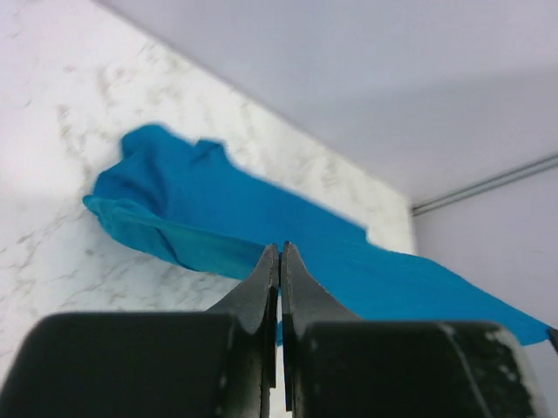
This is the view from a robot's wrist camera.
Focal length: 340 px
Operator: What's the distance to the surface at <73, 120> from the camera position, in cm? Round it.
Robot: 49 cm
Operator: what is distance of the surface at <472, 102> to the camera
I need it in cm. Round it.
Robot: 72 cm
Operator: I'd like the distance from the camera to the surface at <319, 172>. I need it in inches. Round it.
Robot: 33 in
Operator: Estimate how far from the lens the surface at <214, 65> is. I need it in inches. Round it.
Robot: 27 in
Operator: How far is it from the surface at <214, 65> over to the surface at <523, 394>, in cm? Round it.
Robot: 74 cm
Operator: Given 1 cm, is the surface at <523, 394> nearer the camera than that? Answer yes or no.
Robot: no
